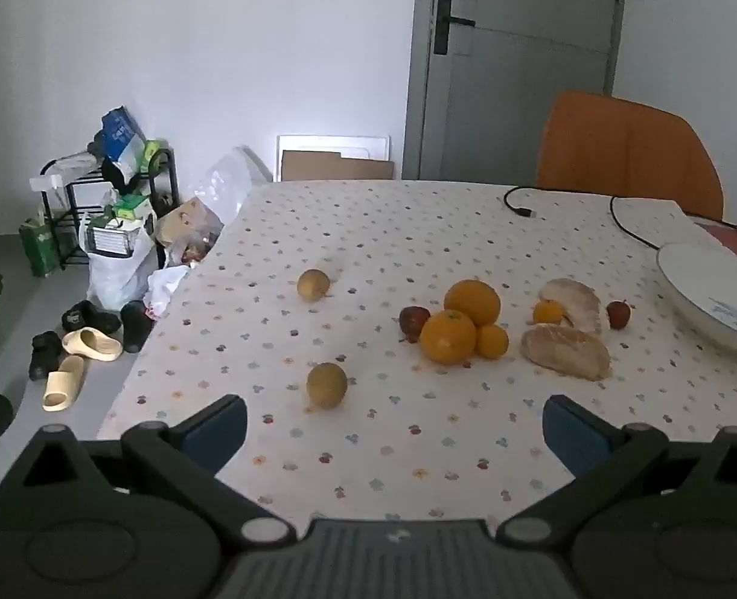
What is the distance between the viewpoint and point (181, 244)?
5.547 ft

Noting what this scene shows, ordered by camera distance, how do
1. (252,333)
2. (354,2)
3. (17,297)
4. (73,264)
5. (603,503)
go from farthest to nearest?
(73,264) > (17,297) > (354,2) > (252,333) > (603,503)

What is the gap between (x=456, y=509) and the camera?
21.5 centimetres

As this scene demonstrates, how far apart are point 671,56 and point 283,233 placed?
1.562 m

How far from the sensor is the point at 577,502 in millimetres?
64

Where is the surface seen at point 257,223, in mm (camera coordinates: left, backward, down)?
(129, -505, -87)

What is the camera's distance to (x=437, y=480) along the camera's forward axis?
0.232m

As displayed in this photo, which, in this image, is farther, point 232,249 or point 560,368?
point 232,249

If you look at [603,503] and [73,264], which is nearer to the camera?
[603,503]

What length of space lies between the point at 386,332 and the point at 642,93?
1691mm

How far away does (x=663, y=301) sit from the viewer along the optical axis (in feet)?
1.279

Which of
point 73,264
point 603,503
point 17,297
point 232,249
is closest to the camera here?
point 603,503

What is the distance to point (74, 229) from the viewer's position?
73.15 inches

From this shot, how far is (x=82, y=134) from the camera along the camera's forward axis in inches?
66.65

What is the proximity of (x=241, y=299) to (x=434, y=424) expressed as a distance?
199 millimetres

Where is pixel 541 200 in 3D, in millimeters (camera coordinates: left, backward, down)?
(-251, -610, -145)

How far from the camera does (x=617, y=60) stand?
1.516m

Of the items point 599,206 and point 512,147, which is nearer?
point 599,206

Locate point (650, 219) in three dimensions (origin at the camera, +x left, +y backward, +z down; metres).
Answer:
(-0.429, -0.583, -0.122)

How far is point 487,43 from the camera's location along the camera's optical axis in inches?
60.47

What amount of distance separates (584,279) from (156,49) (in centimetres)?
188.3

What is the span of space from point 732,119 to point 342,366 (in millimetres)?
1382

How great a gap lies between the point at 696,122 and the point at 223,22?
70.56 inches
